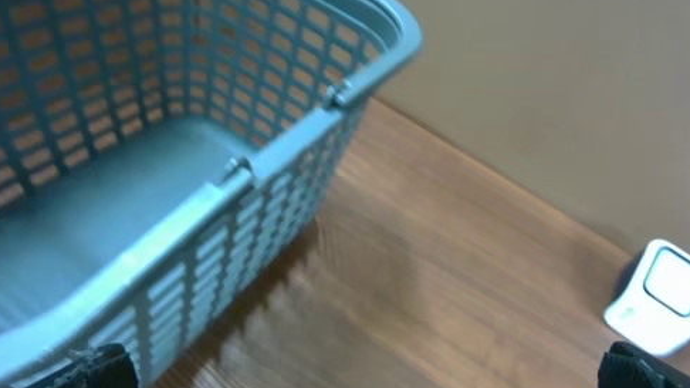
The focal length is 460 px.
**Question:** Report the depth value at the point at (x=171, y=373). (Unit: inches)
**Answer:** 17.0 in

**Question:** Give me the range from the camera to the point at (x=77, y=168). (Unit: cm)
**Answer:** 52.2 cm

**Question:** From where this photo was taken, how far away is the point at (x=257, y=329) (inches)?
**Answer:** 18.9 in

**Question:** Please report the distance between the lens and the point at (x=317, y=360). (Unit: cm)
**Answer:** 47.2 cm

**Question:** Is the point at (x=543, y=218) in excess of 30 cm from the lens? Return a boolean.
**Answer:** true

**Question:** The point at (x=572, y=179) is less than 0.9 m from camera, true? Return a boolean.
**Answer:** true

